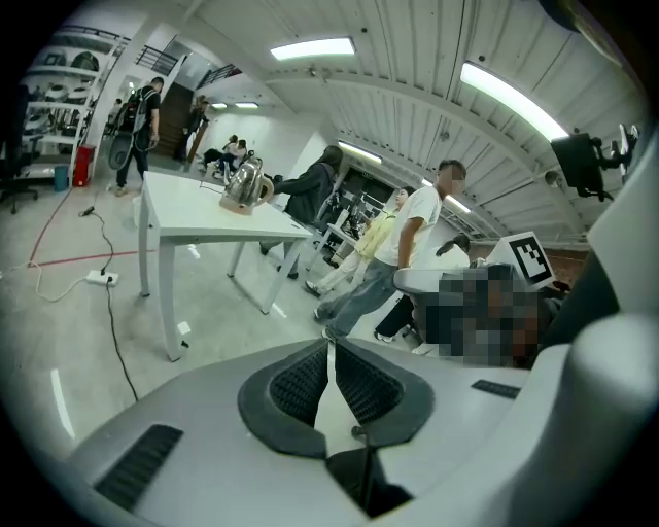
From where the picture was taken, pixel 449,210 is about 3.57 meters away.
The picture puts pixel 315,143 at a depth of 3.31 meters.
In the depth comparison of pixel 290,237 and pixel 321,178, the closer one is pixel 290,237.
